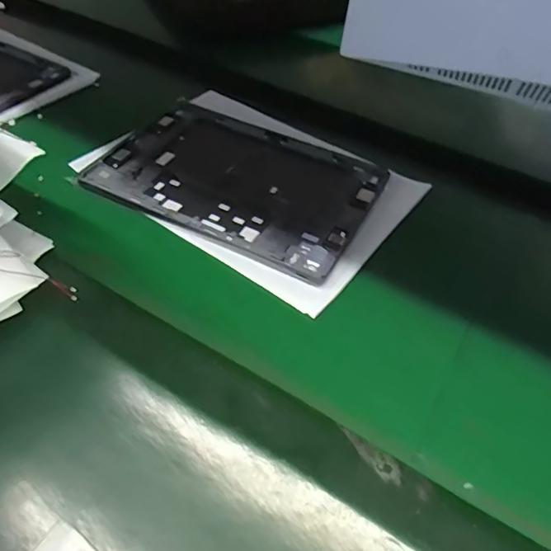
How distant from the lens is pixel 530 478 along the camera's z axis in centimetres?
36.1

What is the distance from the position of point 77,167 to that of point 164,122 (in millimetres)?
114

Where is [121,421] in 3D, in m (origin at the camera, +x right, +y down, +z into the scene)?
(-0.100, 0.095, 0.315)

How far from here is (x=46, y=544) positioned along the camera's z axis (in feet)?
0.823

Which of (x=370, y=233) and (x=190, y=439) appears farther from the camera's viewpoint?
(x=370, y=233)

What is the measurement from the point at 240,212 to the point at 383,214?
0.428 feet

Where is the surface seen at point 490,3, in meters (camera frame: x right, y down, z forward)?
(0.202, -0.255, 0.457)

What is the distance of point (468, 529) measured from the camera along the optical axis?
26.7cm

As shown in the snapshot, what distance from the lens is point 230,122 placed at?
54.1 cm

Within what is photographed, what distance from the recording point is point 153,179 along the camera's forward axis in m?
0.471

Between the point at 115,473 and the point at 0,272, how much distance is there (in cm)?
15.1

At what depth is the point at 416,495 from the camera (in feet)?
0.913

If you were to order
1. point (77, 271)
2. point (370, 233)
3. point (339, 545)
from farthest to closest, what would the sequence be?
point (370, 233) → point (77, 271) → point (339, 545)

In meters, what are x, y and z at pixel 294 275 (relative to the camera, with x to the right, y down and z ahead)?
(0.015, 0.000, 0.393)

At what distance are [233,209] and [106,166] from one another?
136 millimetres

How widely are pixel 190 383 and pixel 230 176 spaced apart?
8.79 inches

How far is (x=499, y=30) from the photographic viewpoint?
47.1 centimetres

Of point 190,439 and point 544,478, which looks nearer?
point 190,439

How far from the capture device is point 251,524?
27.2 cm

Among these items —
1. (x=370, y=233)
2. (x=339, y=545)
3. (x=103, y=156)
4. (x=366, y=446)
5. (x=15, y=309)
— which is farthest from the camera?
(x=103, y=156)

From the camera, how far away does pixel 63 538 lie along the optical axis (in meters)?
0.256

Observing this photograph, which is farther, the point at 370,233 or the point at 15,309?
the point at 370,233

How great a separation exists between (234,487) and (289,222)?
0.230m
